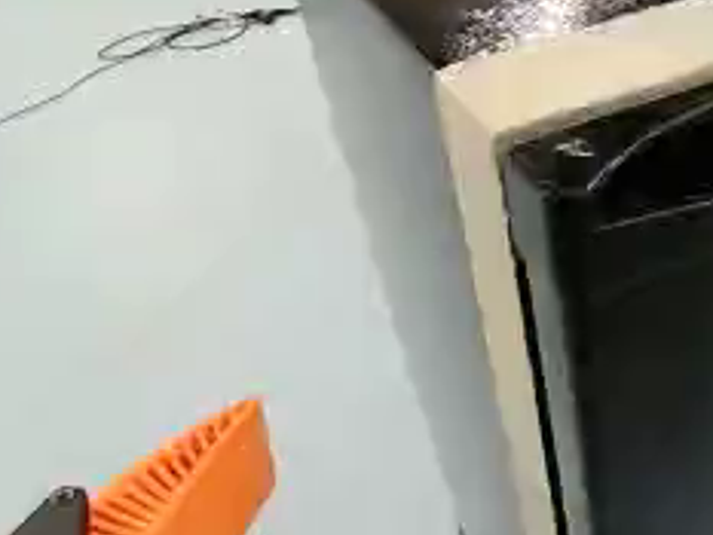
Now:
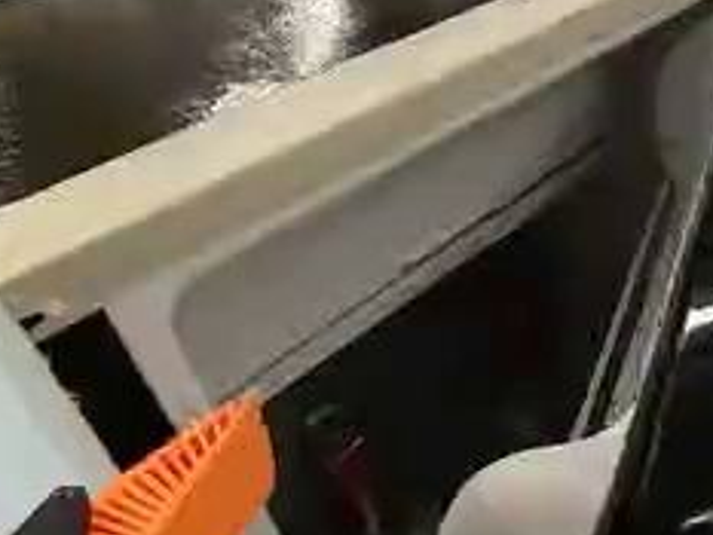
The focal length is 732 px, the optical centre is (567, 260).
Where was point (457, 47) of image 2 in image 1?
out of view
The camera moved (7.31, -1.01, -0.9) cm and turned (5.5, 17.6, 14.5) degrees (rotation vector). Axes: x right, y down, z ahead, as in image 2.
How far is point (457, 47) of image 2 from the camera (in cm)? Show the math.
Same point in image 1: out of view, so can't triangulate
Estimated depth: about 32.2 cm
